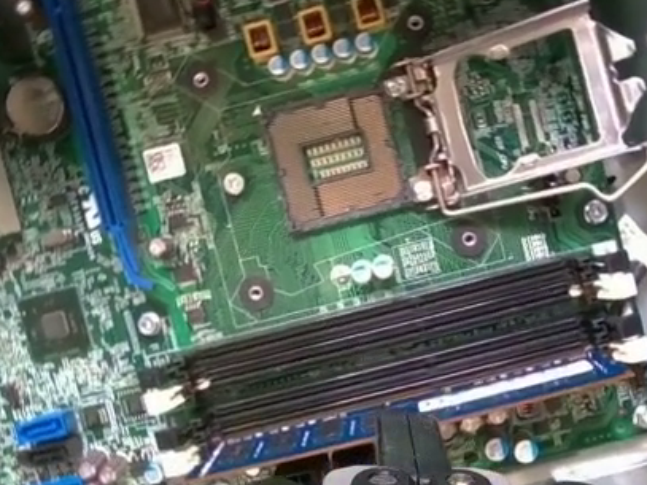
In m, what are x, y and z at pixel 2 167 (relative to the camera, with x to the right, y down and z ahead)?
(-0.111, -0.026, 0.223)

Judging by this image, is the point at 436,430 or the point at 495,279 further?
the point at 495,279

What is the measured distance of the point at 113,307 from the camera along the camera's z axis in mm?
224

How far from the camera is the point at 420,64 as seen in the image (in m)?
0.20

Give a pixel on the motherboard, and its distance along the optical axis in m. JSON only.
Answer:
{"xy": [253, 252], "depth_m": 0.218}

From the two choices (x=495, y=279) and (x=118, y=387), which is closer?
(x=495, y=279)

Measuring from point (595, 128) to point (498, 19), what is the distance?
0.05 meters

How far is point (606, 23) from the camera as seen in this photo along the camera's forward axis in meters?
0.19

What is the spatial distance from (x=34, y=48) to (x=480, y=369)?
0.612 ft

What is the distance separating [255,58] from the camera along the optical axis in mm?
209

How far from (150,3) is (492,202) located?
13.4 cm

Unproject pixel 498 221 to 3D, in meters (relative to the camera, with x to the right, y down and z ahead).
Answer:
(0.059, -0.007, 0.209)

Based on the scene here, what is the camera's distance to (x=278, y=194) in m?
0.22

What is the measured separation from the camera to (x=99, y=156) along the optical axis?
0.21 metres

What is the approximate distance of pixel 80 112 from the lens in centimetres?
21.2

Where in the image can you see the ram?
(409, 407)

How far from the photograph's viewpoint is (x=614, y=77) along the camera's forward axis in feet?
0.59

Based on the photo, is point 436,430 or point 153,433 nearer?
point 436,430

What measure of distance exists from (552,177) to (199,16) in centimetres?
12.2
